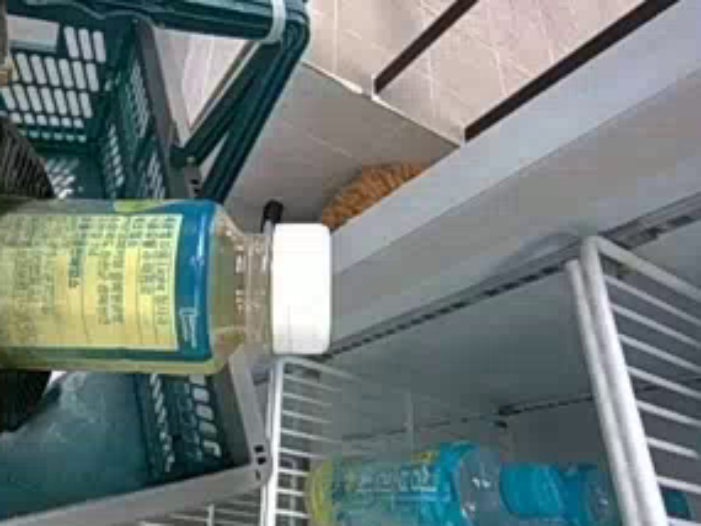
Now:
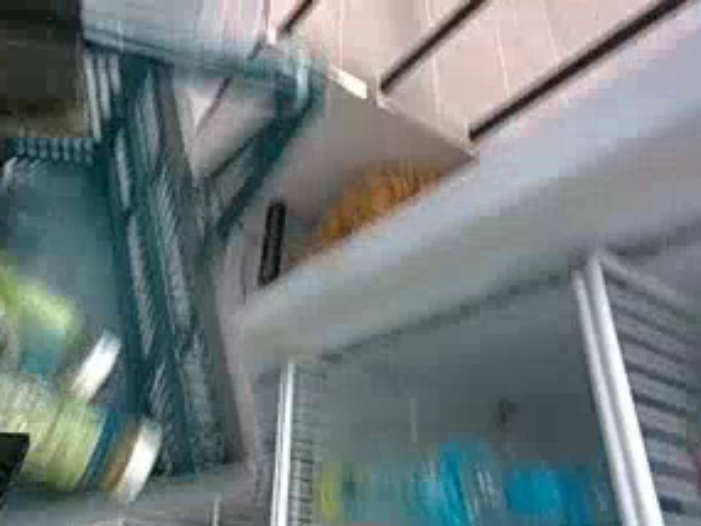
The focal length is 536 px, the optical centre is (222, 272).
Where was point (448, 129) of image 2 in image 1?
[445, 129]
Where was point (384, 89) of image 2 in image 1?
[379, 89]
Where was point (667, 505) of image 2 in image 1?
[669, 495]
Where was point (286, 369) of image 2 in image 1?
[275, 372]
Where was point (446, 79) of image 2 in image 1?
[442, 78]
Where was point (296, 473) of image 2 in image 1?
[288, 481]
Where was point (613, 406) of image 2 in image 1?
[611, 393]
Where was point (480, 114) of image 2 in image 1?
[477, 113]
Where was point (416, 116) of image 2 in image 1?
[412, 114]
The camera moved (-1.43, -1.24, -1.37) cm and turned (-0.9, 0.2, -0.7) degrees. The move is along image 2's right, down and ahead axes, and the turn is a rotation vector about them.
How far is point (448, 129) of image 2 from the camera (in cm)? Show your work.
In image 1: (445, 129)
Lens distortion: small
Without the rotation = (445, 129) rotated by (0.9, -0.2, 0.7) degrees = (446, 123)
Parallax in y = 123 − 129 = -6 px, too small to triangulate
Estimated depth ≈ 123.1 cm
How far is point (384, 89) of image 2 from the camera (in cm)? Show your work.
In image 1: (379, 89)
Lens distortion: small
Without the rotation = (379, 89) rotated by (0.9, -0.2, 0.7) degrees = (380, 82)
Parallax in y = 82 − 89 = -7 px, too small to triangulate
Estimated depth ≈ 115.5 cm
